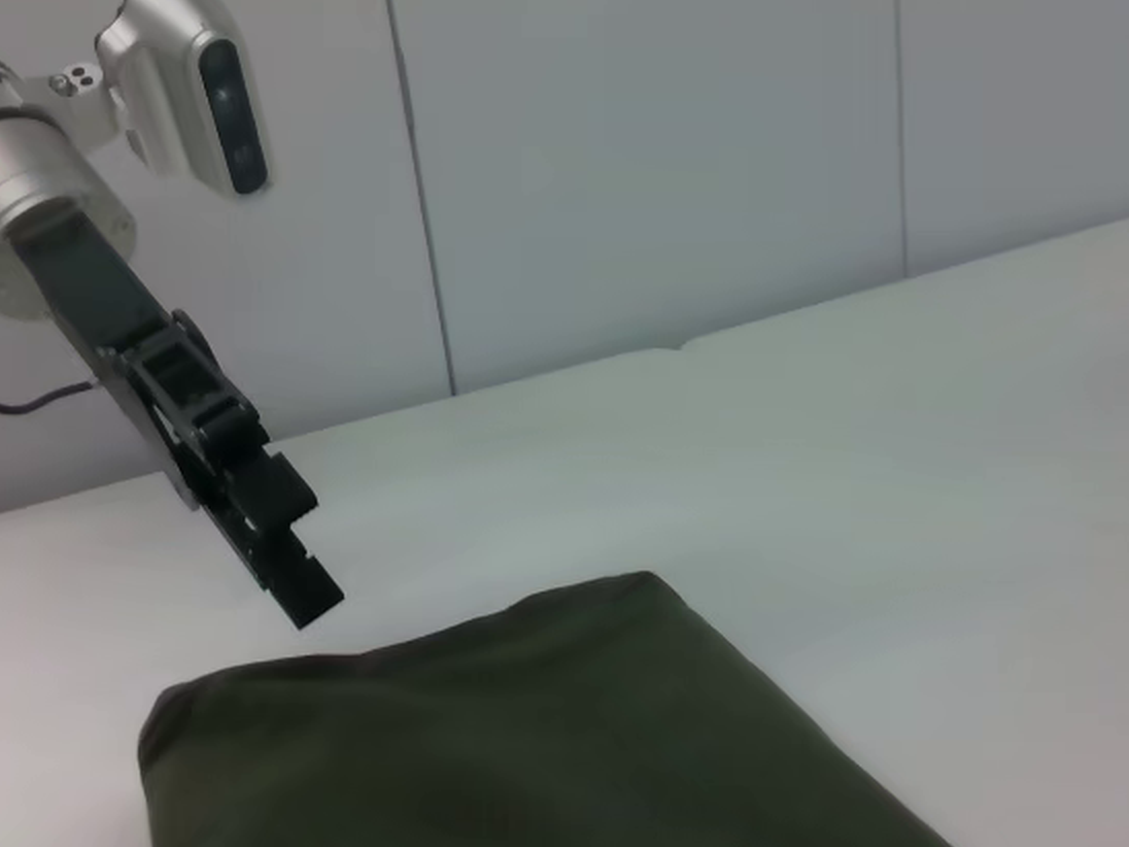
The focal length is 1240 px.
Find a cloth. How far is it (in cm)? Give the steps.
Pixel: (584, 728)
Edges: (147, 723), (814, 723)
Size in pixels = 814 - 147 = 667 px
True size ≈ 25.8 cm
Depth = focal length · true size / size in pixels = 1240 · 25.8 / 667 = 48.0 cm
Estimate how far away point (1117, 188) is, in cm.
108.1
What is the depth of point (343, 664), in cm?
51.2
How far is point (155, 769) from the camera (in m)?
0.46
